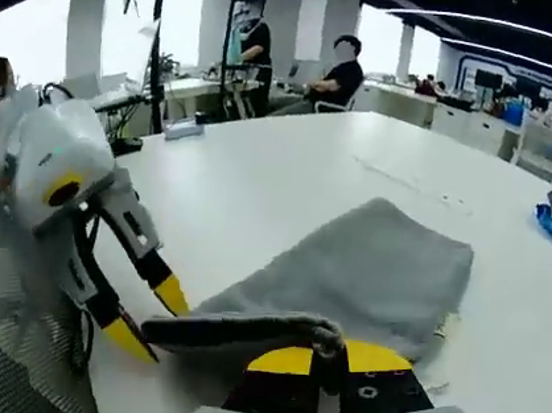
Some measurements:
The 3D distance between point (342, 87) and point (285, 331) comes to two hundred thirty-four centimetres.
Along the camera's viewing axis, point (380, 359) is eight centimetres out.
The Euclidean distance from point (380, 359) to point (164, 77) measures three hundred twenty-four centimetres.
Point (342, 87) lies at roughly two hundred fifteen centimetres from the camera.
